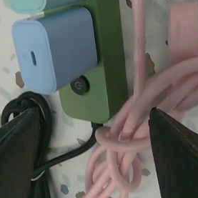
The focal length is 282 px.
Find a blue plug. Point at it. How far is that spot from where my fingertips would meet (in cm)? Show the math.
Where the fingertips would meet: pixel (93, 116), depth ≈ 14.9 cm
Blue plug: pixel (56, 49), depth ≈ 14.7 cm
Ahead = object depth − fingertip depth = 14.7 − 14.9 = -0.2 cm
Right of the fingertips ≈ -2.0 cm
Down from the fingertips ≈ -3.5 cm
Straight-line distance = √(ahead² + right² + down²) = √((-0.2)² + (-2.0)² + (-3.5)²) = 4.0 cm
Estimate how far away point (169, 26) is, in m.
0.160
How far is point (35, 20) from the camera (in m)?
0.143
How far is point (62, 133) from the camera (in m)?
0.283
